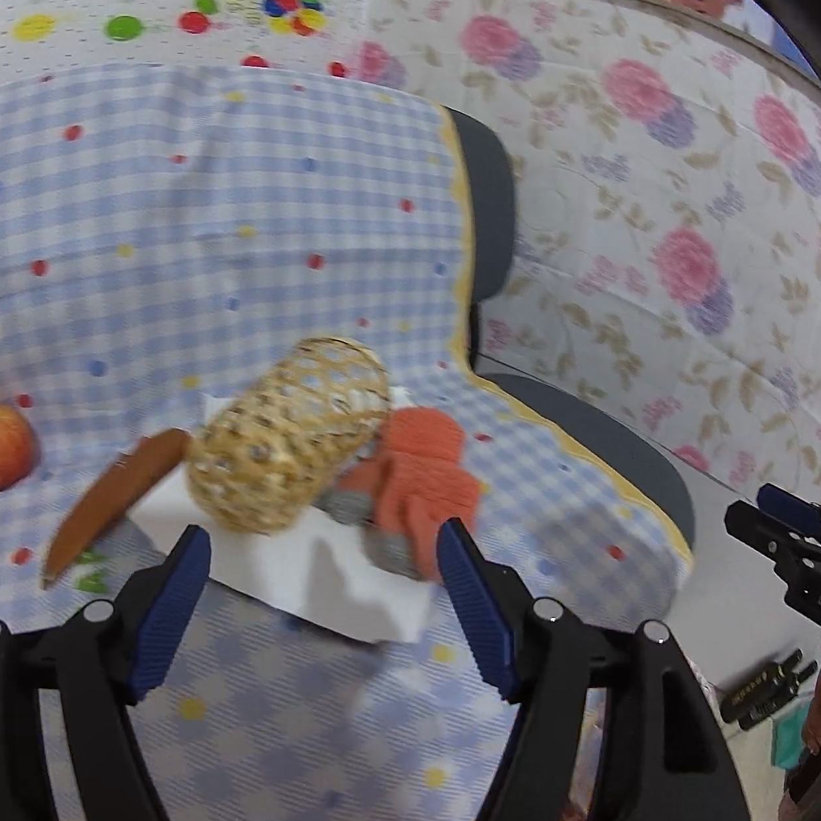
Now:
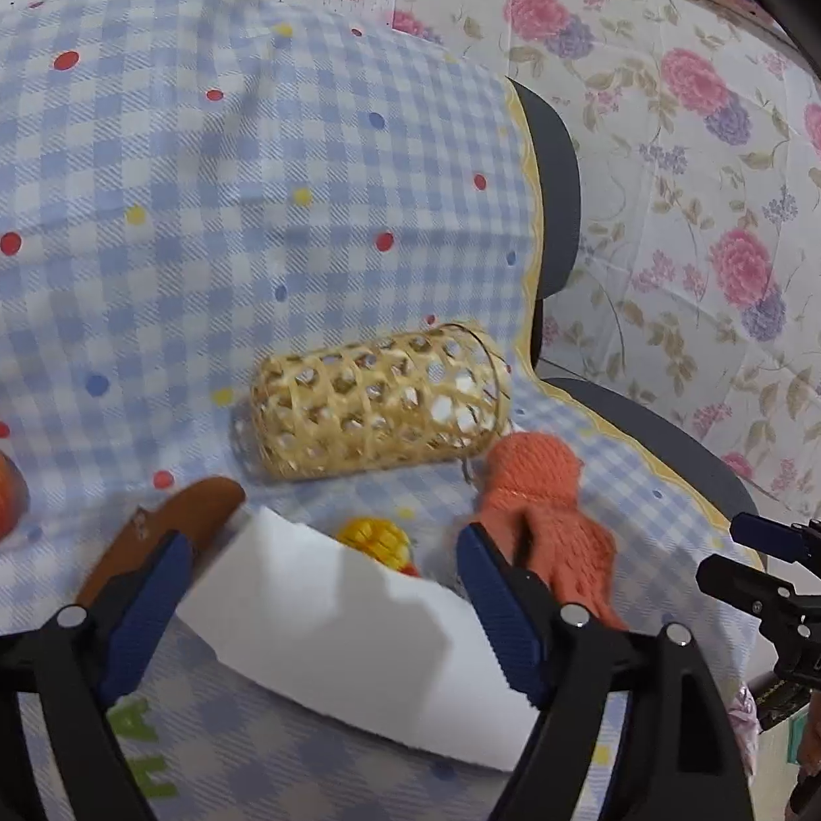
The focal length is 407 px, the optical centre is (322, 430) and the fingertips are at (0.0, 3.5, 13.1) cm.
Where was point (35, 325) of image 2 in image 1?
[55, 324]
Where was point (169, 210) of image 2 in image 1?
[149, 246]
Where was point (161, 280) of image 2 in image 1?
[144, 295]
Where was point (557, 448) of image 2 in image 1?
[441, 419]
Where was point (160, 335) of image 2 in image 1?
[144, 333]
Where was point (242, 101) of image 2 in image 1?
[200, 162]
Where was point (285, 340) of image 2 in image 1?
[238, 339]
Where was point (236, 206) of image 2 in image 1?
[196, 241]
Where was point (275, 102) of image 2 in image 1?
[226, 159]
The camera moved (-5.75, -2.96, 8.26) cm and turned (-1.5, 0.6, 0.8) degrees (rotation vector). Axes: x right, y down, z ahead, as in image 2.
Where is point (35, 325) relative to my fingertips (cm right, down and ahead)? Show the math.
Same point in image 1: (55, 324)
Lens distortion: too large to triangulate
Estimated depth ≈ 17.5 cm
Right of the camera ≈ -15.6 cm
Down from the camera ≈ -5.7 cm
Offset = (right, down, depth) - fingertips = (-15.6, -5.7, 17.5) - (0.0, 3.5, 13.1) = (-15.6, -9.2, 4.4) cm
Would the fingertips close on that exact spot? no
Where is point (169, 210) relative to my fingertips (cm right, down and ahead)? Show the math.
Same point in image 1: (149, 246)
Lens distortion: too large to triangulate
Estimated depth ≈ 18.3 cm
Right of the camera ≈ -8.2 cm
Down from the camera ≈ -11.7 cm
Offset = (right, down, depth) - fingertips = (-8.2, -11.7, 18.3) - (0.0, 3.5, 13.1) = (-8.2, -15.2, 5.2) cm
Would the fingertips close on that exact spot? no
